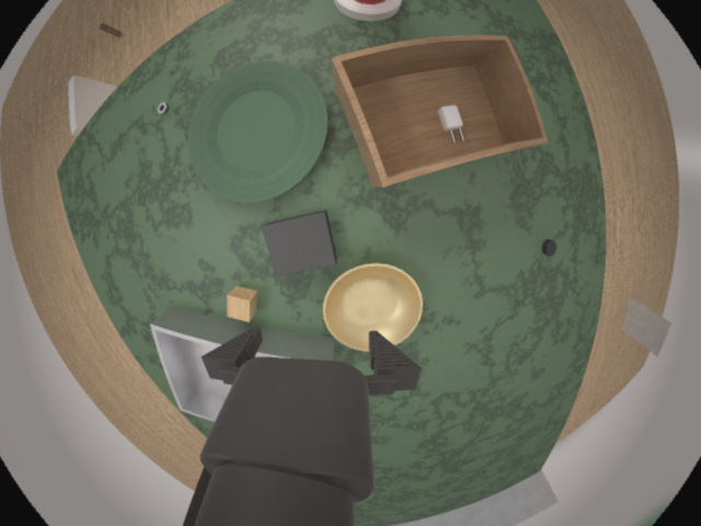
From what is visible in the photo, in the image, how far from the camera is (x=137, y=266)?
310 millimetres

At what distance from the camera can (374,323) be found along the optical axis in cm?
34.0

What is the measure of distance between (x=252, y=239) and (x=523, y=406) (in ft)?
2.269

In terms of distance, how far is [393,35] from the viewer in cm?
22.2

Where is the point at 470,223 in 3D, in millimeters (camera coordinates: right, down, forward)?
(160, -53, 302)

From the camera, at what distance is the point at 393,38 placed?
0.733 ft

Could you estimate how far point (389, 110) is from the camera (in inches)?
10.02

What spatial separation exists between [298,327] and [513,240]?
1.113 feet

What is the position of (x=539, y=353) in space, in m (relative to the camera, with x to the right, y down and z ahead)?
(0.390, 0.186, 0.386)

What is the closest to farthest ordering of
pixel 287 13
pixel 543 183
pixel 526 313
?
1. pixel 287 13
2. pixel 543 183
3. pixel 526 313

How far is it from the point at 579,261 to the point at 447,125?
361 mm

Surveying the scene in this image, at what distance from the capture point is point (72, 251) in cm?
116.0

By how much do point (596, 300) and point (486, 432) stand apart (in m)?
0.416

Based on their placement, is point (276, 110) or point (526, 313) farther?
point (526, 313)

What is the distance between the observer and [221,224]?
29.6cm

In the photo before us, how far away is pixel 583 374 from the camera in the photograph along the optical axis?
1.426 feet

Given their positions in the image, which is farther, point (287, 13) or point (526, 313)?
point (526, 313)
